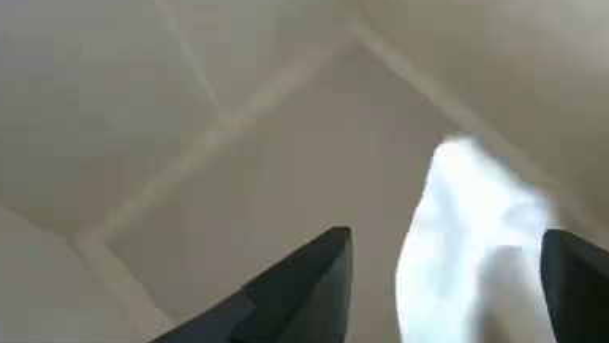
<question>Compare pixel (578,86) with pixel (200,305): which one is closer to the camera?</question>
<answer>Pixel (578,86).</answer>
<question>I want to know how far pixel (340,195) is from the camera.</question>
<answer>38.0 cm.</answer>
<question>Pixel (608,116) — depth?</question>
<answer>25.9 cm.</answer>
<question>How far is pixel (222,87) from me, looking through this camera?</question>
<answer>38.9 cm.</answer>
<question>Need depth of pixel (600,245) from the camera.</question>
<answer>32.3 cm.</answer>
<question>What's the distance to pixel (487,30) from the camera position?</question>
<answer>29.8 cm.</answer>
